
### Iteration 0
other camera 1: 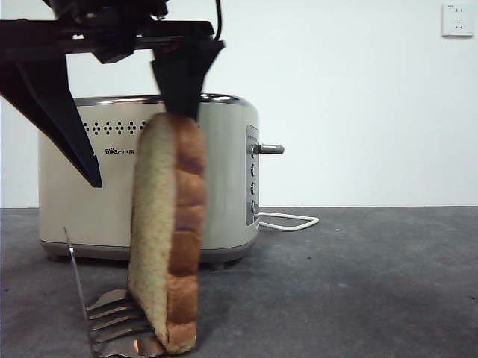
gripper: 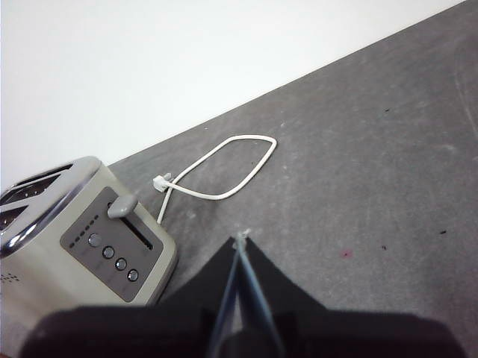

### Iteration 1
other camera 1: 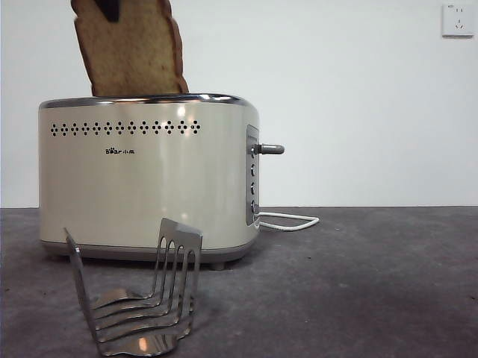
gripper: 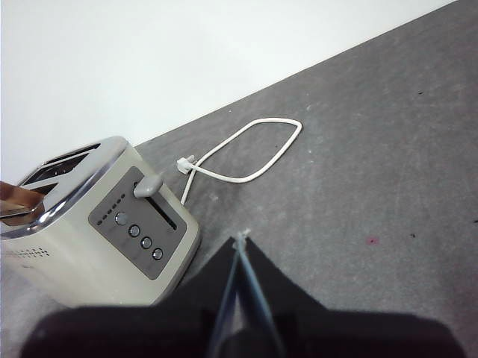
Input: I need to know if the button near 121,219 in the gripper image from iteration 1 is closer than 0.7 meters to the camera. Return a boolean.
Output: true
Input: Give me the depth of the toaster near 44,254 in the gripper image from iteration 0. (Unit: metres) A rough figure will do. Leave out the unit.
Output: 0.31
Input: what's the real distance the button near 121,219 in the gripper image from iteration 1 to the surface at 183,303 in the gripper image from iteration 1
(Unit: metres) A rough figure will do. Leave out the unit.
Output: 0.30
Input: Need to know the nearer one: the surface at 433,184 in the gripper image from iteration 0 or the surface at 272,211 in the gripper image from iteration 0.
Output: surface at 433,184 in the gripper image from iteration 0
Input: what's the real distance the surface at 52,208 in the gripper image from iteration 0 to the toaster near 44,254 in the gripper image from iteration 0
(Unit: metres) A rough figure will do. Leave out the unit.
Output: 0.04
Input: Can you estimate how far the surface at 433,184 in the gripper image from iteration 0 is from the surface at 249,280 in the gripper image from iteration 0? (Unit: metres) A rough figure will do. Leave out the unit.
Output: 0.32
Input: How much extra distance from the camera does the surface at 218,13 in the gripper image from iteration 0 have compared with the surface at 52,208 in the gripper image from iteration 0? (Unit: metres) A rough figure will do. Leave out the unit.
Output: 0.36
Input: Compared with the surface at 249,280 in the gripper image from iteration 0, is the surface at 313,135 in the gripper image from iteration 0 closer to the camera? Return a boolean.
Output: false
